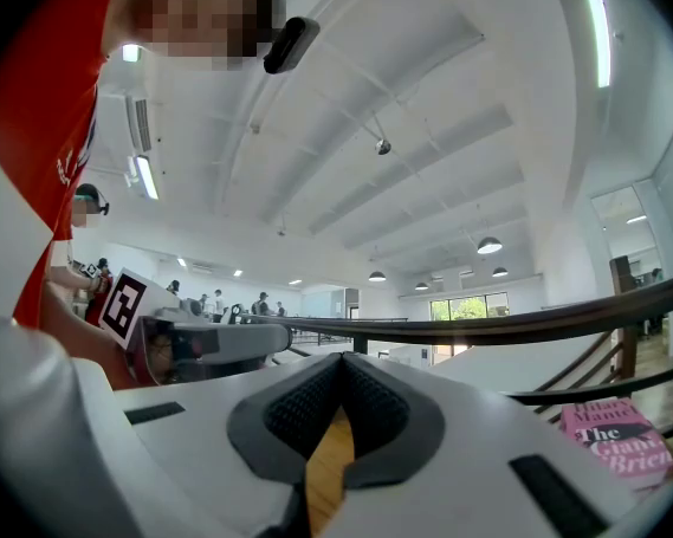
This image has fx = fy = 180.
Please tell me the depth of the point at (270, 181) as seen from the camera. About 3.21 m.
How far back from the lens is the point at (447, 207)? It's roughly 3.63 m from the lens.
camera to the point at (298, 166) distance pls It's 2.95 m away.
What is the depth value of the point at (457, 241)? I'd say 4.91 m.
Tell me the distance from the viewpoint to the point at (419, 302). 6.84 m.
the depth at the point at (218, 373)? Maybe 0.12 m.
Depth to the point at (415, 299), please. About 6.77 m.
